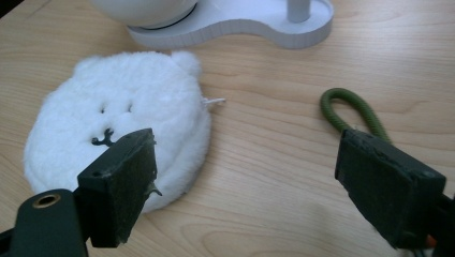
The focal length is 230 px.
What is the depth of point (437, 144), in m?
0.137
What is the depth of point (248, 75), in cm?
20.0
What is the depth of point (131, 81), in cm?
17.6
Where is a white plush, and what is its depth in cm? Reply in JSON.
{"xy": [130, 92], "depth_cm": 17.1}
